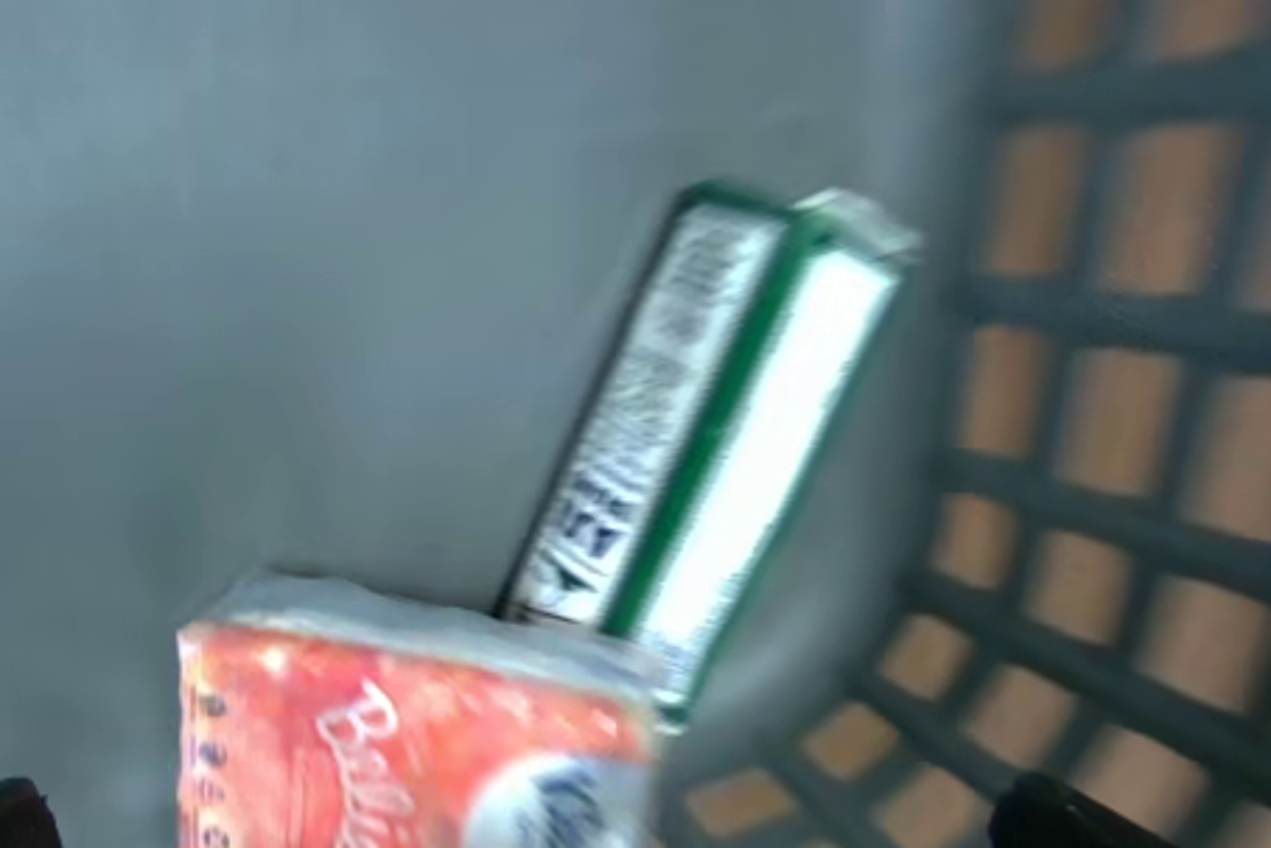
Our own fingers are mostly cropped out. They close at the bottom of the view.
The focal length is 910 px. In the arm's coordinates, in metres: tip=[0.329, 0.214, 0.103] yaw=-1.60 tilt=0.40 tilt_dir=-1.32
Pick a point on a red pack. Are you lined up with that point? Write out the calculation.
Red pack: pixel (424, 740)
Where the gripper would land: (425, 666)
Offset right in the image ≈ -0.002 m
Offset up in the image ≈ -0.011 m
Image right, in the arm's axes = (cos(yaw), sin(yaw)) = (cos(-1.60), sin(-1.60)) = (-0.029, -1.000)
Image up, in the arm's axes = (-sin(yaw), cos(yaw)) = (1.000, -0.029)
Move = offset right * image right + offset up * image up = -0.002 * (-0.029, -1.000) + (-0.011) * (1.000, -0.029) = (-0.011, 0.002) m
New position = tip + move = (0.329, 0.214) + (-0.011, 0.002) = (0.318, 0.216) m
Distance to move = sqrt((-0.011)^2 + 0.002^2) = 0.011 m
Lined up (within 0.02 m)? 0.011 < 0.02, so yes
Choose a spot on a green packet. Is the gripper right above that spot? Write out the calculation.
Green packet: pixel (765, 295)
Where the gripper would land: (425, 666)
Offset right in the image ≈ 0.063 m
Offset up in the image ≈ 0.046 m
Image right, in the arm's axes = (cos(yaw), sin(yaw)) = (cos(-1.60), sin(-1.60)) = (-0.029, -1.000)
Image up, in the arm's axes = (-sin(yaw), cos(yaw)) = (1.000, -0.029)
Move = offset right * image right + offset up * image up = 0.063 * (-0.029, -1.000) + 0.046 * (1.000, -0.029) = (0.044, -0.064) m
New position = tip + move = (0.329, 0.214) + (0.044, -0.064) = (0.373, 0.150) m
Distance to move = sqrt(0.044^2 + (-0.064)^2) = 0.078 m
Lined up (within 0.02 m)? 0.078 >= 0.02, so no
